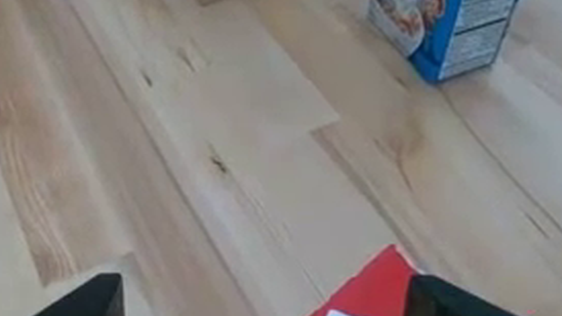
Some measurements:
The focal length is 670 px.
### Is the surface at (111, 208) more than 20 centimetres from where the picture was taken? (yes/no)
yes

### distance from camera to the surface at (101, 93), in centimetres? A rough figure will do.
That's 38 centimetres.

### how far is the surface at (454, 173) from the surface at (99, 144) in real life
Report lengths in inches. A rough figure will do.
Close to 7 inches.

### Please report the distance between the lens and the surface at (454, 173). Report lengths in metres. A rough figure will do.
Estimated at 0.35 metres.

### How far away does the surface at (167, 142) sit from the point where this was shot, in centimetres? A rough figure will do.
Estimated at 35 centimetres.

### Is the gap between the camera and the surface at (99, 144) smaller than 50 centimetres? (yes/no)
yes

